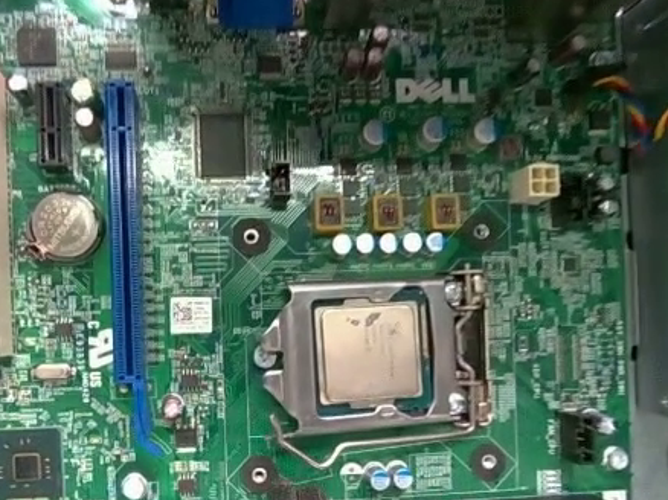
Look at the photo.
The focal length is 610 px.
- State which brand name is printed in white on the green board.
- Dell.
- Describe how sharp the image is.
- The image is somewhat soft, with fine details and small print blurred.
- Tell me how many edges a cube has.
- A cube has 12 edges.
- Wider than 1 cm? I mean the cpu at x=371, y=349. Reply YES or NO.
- YES
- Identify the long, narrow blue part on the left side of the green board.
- It is an expansion card slot on the motherboard.
